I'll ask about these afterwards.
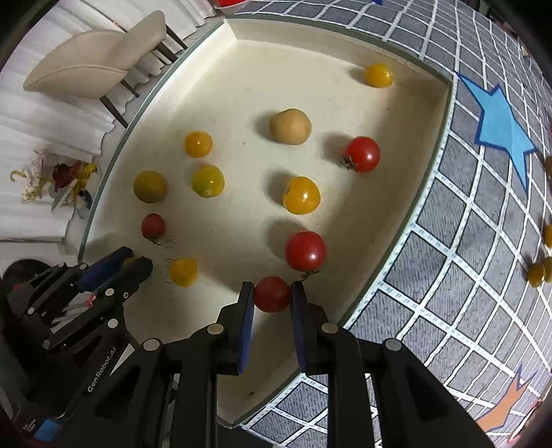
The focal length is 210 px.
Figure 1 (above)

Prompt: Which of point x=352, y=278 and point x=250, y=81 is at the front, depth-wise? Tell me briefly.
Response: The nearer one is point x=352, y=278.

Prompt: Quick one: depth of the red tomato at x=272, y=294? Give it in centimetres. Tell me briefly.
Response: 11.0 centimetres from the camera.

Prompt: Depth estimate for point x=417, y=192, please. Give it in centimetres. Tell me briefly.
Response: About 8.4 centimetres from the camera.

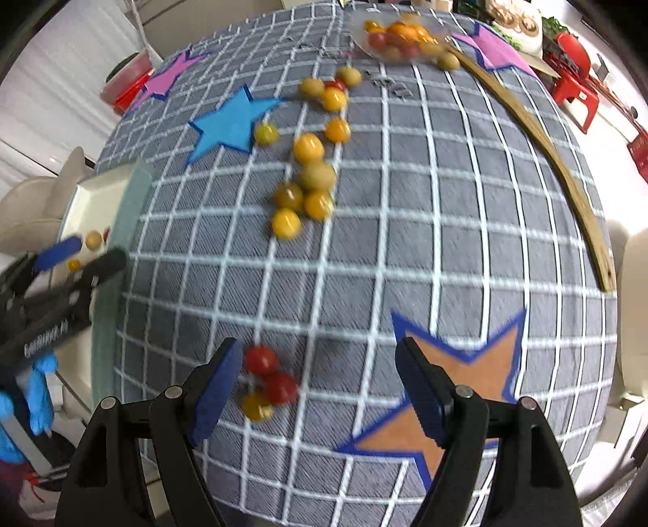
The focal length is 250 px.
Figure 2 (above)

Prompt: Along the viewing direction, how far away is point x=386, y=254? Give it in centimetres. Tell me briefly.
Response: Estimated at 16.3 centimetres.

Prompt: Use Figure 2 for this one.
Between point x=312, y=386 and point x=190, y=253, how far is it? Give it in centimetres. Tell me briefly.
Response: The distance is about 14.6 centimetres.

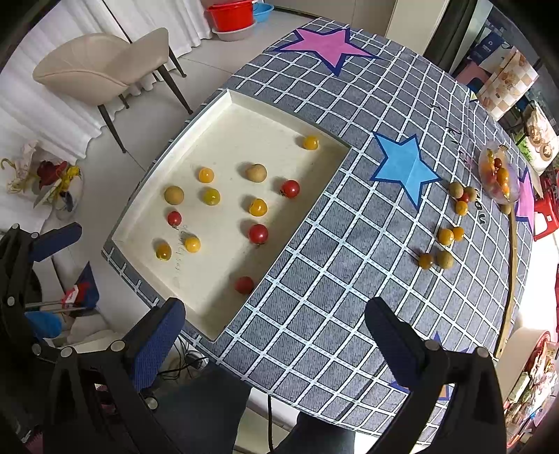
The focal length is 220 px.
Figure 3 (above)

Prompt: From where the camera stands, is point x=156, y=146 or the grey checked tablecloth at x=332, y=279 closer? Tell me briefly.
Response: Closer: the grey checked tablecloth at x=332, y=279

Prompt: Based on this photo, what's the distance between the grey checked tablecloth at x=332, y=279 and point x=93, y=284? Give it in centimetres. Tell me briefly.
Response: Just about 122.1 centimetres.

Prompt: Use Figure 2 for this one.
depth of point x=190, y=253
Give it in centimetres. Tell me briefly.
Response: Around 19.4 centimetres.

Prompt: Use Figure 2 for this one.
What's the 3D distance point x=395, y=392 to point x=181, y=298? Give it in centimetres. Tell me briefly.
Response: That's roughly 18.0 centimetres.

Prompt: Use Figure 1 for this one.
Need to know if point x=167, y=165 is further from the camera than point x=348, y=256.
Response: Yes

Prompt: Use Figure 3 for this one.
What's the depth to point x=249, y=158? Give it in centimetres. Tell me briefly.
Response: The depth is 27.6 centimetres.

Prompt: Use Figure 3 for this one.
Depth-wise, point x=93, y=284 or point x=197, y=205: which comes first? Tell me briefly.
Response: Point x=197, y=205 sits closer.

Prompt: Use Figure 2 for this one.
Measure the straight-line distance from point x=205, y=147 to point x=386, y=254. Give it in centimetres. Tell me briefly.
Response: Around 21.4 centimetres.

